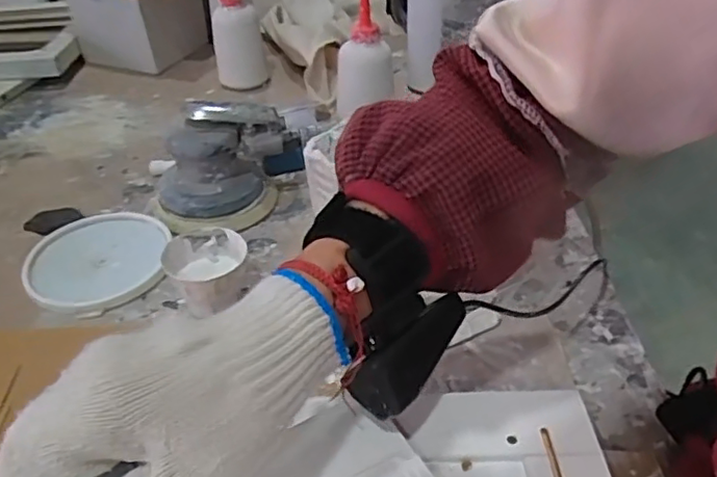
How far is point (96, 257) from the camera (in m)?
0.53
